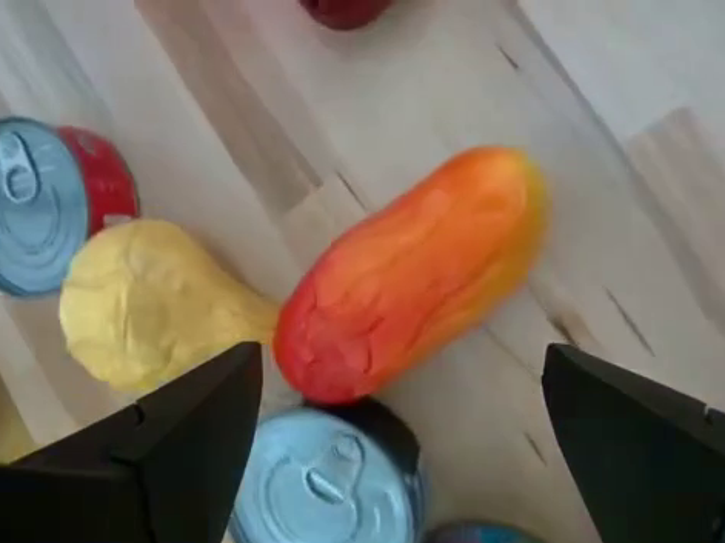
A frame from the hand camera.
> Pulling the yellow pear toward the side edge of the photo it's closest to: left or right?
Left
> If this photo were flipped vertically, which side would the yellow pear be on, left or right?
Left
